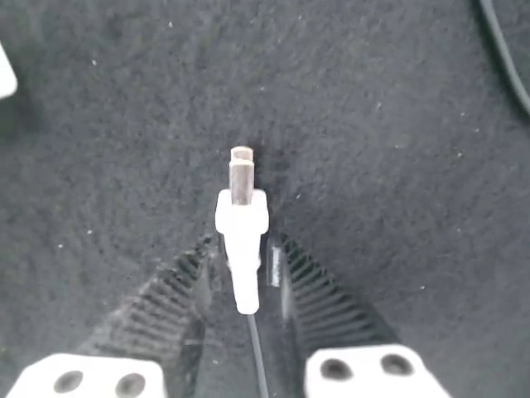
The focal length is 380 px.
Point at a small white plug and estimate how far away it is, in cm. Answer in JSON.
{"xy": [242, 211], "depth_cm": 10.1}
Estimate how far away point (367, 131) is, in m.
0.111
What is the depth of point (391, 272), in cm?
12.5
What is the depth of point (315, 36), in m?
0.104
